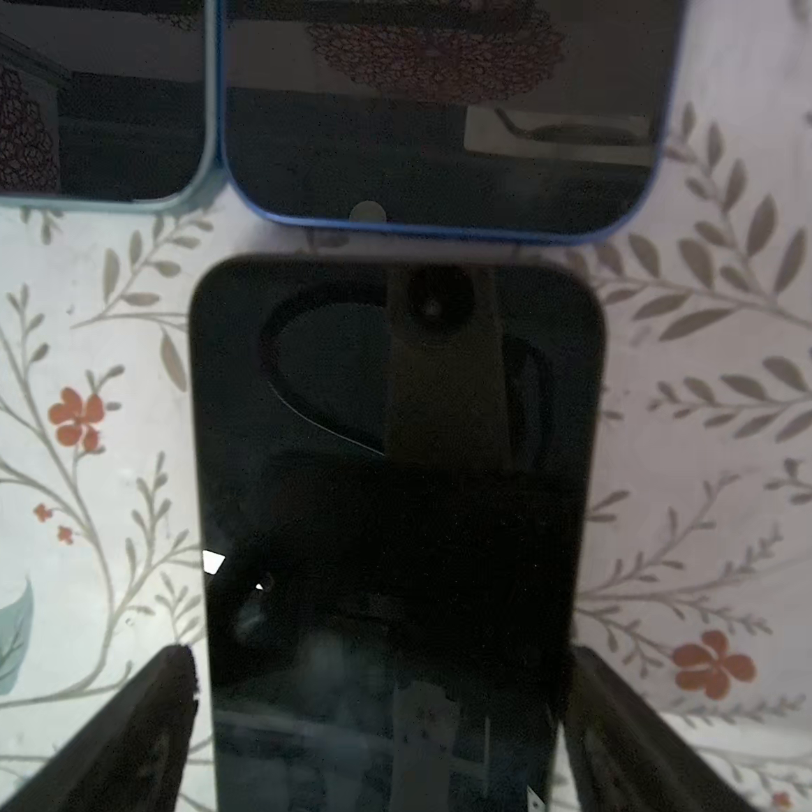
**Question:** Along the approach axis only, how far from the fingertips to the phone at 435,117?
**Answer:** About 2.4 centimetres

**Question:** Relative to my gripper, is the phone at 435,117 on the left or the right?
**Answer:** Right

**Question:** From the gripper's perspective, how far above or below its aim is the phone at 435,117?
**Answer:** Up: 9.2 centimetres

